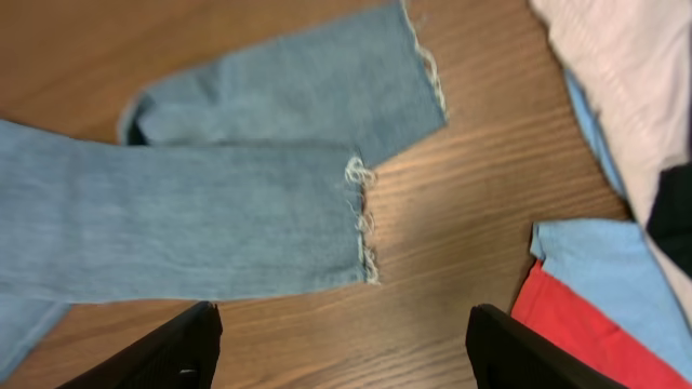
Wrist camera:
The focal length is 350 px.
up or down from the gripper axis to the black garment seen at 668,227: down
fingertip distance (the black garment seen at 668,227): 28.0 cm
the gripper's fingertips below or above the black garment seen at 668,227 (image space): below
